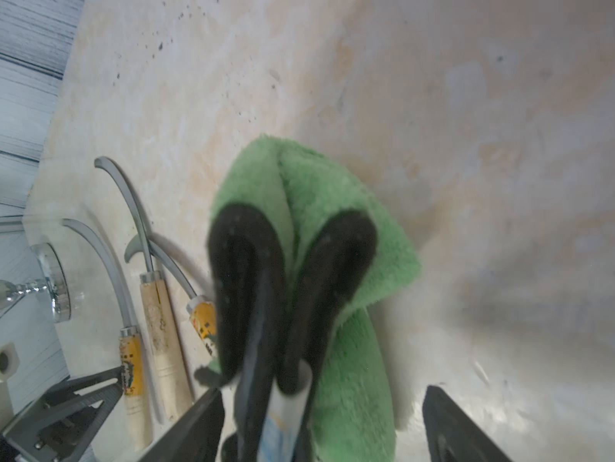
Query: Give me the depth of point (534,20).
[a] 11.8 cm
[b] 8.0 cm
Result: b
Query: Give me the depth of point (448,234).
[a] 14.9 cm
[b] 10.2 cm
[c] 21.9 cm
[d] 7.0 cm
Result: b
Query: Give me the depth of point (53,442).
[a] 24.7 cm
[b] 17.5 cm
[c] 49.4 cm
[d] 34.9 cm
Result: a
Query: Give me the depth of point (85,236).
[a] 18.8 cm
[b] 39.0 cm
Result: b
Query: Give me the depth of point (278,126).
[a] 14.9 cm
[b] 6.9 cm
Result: a
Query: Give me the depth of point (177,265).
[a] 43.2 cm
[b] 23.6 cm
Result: b
